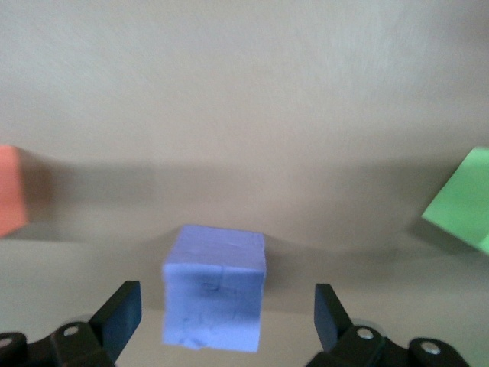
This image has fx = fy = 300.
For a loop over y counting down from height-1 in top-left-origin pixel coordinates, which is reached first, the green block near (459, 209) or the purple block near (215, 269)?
The purple block.
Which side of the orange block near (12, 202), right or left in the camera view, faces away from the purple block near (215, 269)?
Left.
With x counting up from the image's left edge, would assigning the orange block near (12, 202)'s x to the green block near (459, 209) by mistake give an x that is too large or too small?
Too small.
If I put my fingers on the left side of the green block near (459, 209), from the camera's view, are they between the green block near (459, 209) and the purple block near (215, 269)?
Yes.
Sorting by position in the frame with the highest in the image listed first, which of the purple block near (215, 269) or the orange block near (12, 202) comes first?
The orange block.
